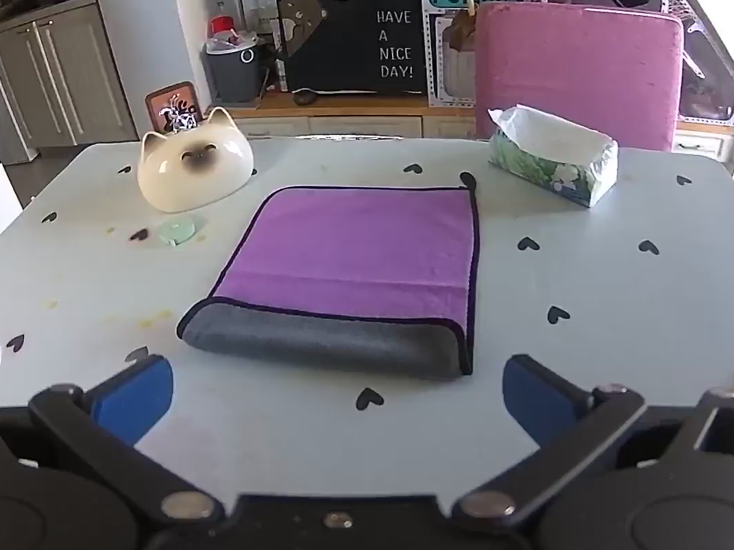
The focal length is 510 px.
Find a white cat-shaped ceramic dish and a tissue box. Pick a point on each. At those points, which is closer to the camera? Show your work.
White cat-shaped ceramic dish: pixel (184, 170), depth ≈ 68.7 cm
Tissue box: pixel (549, 151), depth ≈ 61.9 cm
Comparison: 61.9 < 68.7
Closer to the camera: tissue box
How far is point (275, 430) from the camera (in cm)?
42.7
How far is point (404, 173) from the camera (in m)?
0.74
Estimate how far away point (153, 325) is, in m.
0.55
